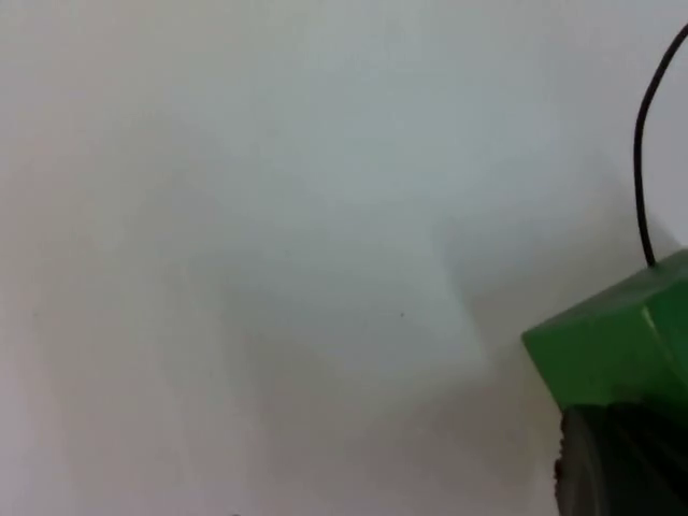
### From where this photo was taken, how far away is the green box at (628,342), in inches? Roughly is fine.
4

